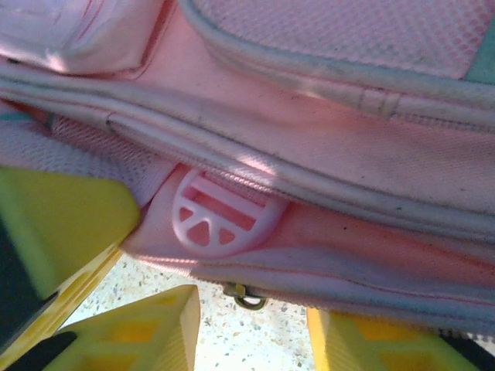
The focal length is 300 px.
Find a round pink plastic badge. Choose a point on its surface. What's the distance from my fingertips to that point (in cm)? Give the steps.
Where the fingertips would meet: at (253, 300), depth: about 9.3 cm
Round pink plastic badge: at (220, 217), depth: about 8.3 cm
Ahead = object depth - fingertip depth = 8.3 - 9.3 = -1.0 cm
Right of the fingertips: about -0.9 cm
Down from the fingertips: about -2.7 cm
Distance = sqrt(ahead^2 + right^2 + down^2) = sqrt((-1.0)^2 + (-0.9)^2 + (-2.7)^2) = 3.0 cm
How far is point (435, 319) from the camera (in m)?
0.063
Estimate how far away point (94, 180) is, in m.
0.090
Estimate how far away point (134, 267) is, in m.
0.196
